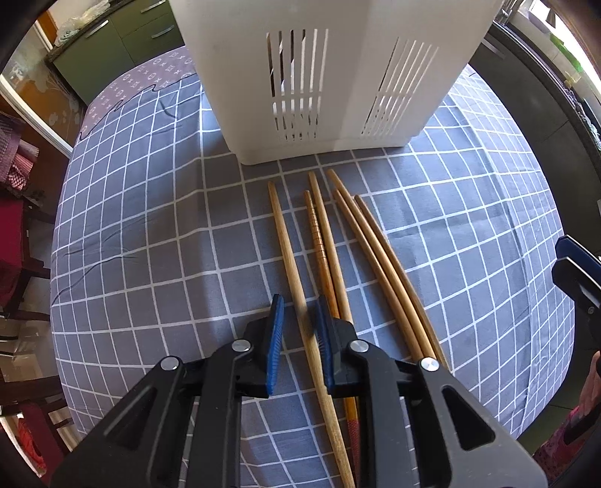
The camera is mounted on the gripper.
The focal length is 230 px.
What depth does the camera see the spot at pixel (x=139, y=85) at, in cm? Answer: 18.2 centimetres
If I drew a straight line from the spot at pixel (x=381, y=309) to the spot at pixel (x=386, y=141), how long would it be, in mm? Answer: 114 millimetres
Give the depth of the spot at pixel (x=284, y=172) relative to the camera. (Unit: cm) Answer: 14.9 centimetres
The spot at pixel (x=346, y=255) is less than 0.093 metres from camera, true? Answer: nope
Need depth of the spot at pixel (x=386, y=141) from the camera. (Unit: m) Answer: 0.144 metres
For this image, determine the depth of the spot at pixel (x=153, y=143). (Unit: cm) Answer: 15.7 centimetres
